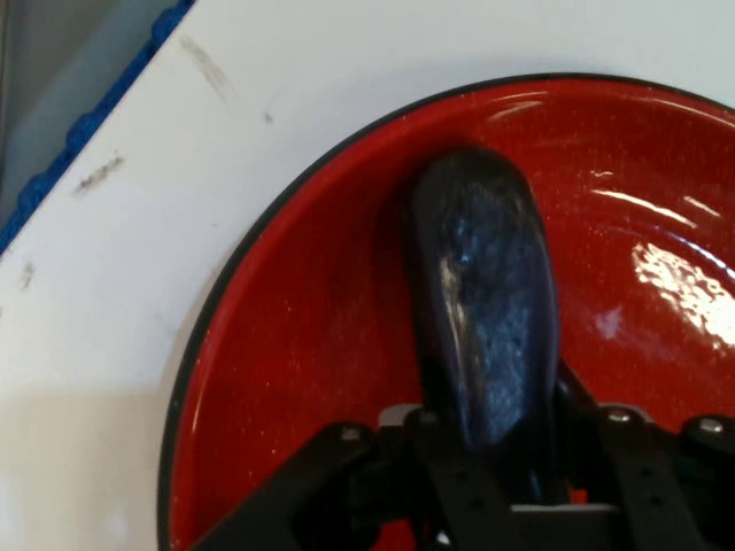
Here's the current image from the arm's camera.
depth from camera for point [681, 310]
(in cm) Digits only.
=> 23.4
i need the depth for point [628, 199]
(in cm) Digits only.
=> 24.0
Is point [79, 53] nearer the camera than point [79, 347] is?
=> nope
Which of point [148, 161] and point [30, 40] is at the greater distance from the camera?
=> point [30, 40]
